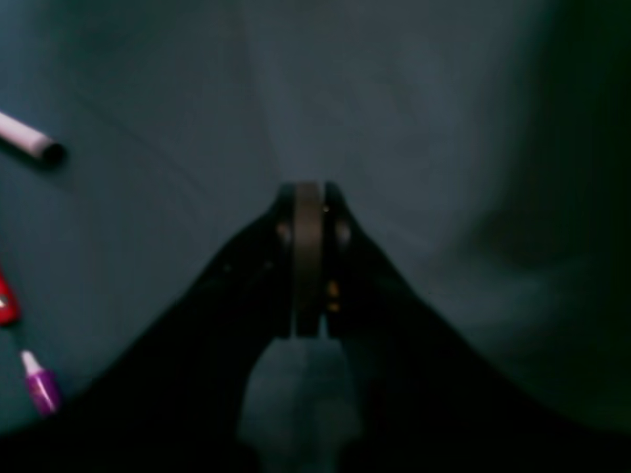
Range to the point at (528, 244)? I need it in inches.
About 6 in
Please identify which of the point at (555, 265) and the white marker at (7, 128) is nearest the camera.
The point at (555, 265)
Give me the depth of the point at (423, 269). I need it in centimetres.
About 16 cm
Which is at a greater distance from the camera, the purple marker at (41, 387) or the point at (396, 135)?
The purple marker at (41, 387)
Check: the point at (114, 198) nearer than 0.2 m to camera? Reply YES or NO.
NO
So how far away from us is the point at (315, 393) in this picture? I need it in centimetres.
About 19 cm
